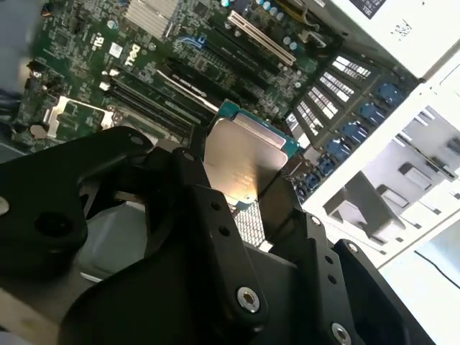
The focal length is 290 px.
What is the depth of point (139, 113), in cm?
35.9
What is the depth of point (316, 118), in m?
0.29
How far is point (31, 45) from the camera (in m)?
0.33
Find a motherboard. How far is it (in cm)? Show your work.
Location: (151, 66)
Endpoints: (30, 75), (315, 75)
Apparent span = 315 - 30 = 285 px
Physical span: about 33.8 cm
Depth = focal length * physical span / apparent span = 290 * 33.8 / 285 = 34.4 cm
